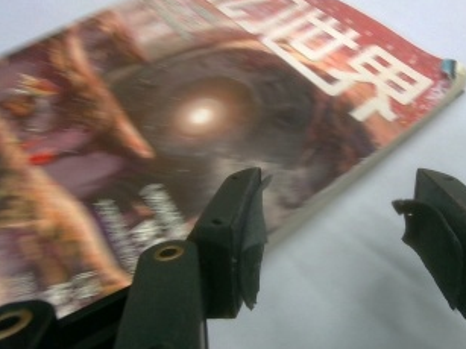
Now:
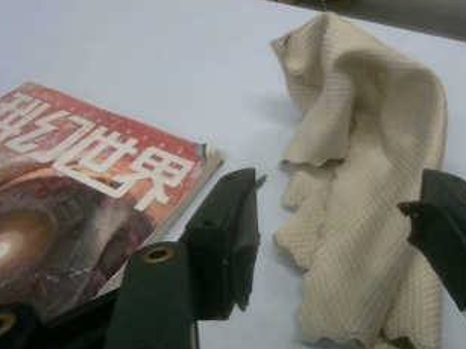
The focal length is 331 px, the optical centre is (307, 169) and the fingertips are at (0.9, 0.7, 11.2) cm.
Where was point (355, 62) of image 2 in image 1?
out of view
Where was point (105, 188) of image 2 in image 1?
[318, 80]
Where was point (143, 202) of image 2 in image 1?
[362, 111]
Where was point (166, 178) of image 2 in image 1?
[393, 89]
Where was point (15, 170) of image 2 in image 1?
[224, 35]
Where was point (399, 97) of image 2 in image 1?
out of view
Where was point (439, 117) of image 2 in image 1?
out of view
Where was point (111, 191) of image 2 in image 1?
[324, 86]
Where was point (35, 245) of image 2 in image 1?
[236, 121]
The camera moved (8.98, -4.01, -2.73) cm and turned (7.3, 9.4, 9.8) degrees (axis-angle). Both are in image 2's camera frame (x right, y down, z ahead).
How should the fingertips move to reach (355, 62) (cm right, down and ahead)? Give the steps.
Same point in image 1: out of view, so can't triangulate
Depth by eye ~ 17.6 cm
Right of the camera = (x - centre x) * depth / focal length = (355 - 307) * 17.6 / 331 = 2.6 cm
Down from the camera = (y - centre y) * depth / focal length = (62 - 169) * 17.6 / 331 = -5.7 cm
From the fingertips = (right, down, depth) - fingertips = (2.6, -5.7, 17.6) - (0.9, 0.7, 11.2) = (1.7, -6.4, 6.4) cm
Would the fingertips close on that exact spot? no
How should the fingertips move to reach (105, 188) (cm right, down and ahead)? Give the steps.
Same point in image 1: (318, 80)
Lens distortion: small
Corrected for the turn = (318, 80) rotated by (-7.3, -9.4, -9.8) degrees = (252, 127)
Shift in x = 252 - 105 = 147 px
Pixels from centre = 252 - 307 = -55 px
Depth = (focal length * move right - pixels from centre * move ahead) / shift = (331 * 8.98 - (-55) * (-2.73)) / 147 = (2972.38 - 150.15) / 147 = 2822.23 / 147 = 19.2 cm
Right of the camera = (x - centre x) * depth / focal length = (105 - 307) * 19.2 / 331 = -11.7 cm
Down from the camera = (y - centre y) * depth / focal length = (188 - 169) * 19.2 / 331 = 1.1 cm
From the fingertips = (right, down, depth) - fingertips = (-11.7, 1.1, 19.2) - (0.9, 0.7, 11.2) = (-12.6, 0.4, 8.0) cm
Would the fingertips close on that exact spot? no
